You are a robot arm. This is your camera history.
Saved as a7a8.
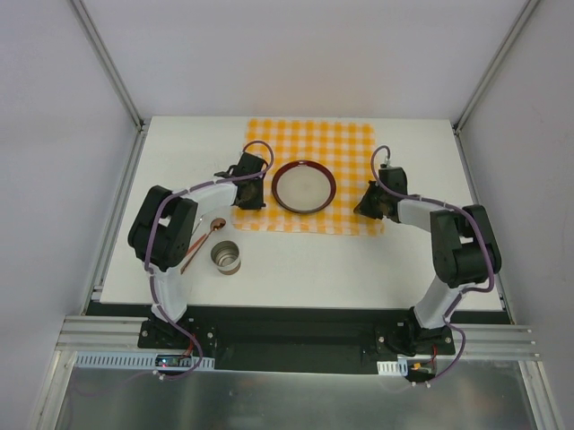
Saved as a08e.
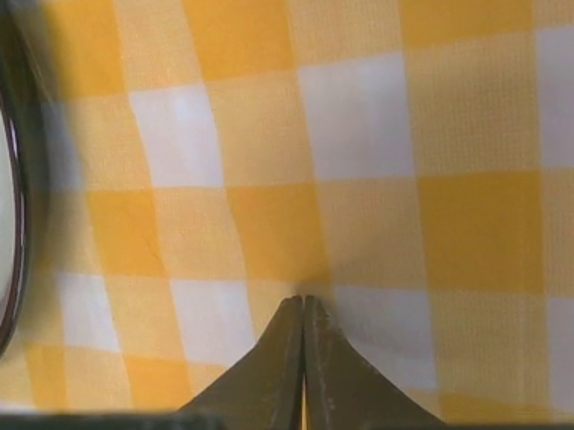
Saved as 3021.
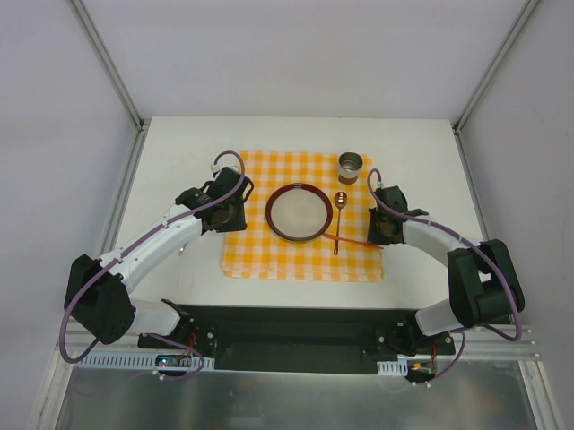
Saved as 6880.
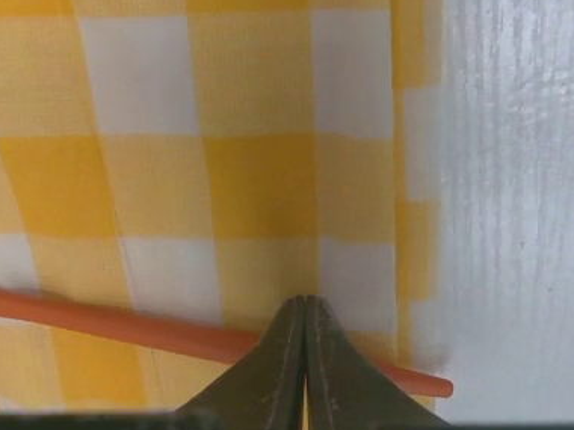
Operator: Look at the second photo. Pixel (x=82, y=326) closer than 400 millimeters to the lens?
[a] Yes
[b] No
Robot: a
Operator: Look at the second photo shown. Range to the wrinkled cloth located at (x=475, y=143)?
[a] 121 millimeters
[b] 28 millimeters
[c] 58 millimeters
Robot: a
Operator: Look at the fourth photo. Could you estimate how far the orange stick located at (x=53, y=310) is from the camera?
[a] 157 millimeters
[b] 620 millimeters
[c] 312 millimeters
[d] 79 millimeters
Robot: a
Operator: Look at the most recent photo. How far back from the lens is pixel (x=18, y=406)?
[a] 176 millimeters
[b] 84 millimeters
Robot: a
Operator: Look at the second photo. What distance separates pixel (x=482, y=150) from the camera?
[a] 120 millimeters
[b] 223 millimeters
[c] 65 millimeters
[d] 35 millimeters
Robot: a
